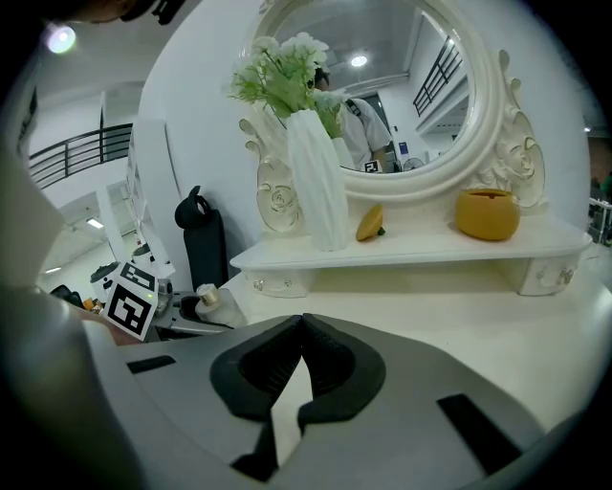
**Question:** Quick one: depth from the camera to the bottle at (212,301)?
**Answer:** About 19.2 centimeters

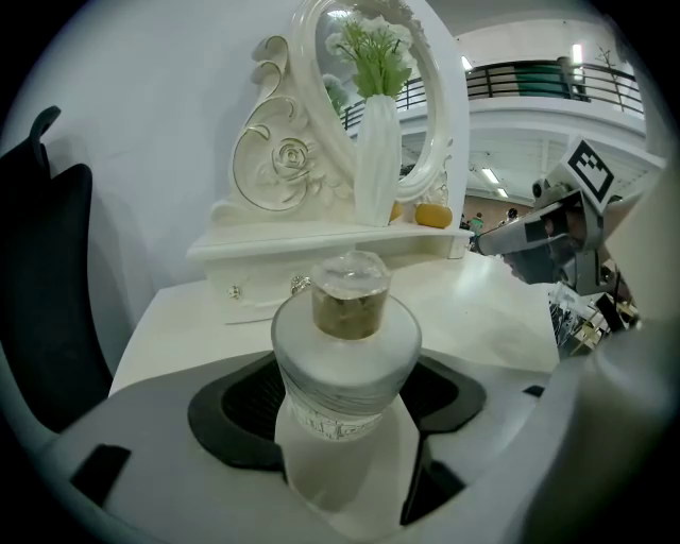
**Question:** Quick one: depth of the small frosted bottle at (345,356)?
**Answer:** About 6.7 centimeters

